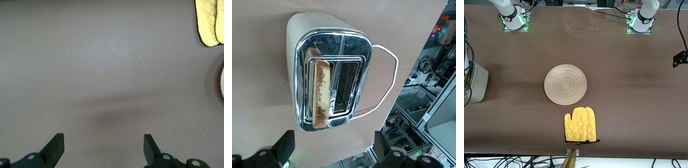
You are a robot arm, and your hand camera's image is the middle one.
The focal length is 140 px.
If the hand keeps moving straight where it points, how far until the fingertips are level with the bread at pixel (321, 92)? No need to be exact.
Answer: 1 in.
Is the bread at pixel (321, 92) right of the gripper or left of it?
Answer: Left.
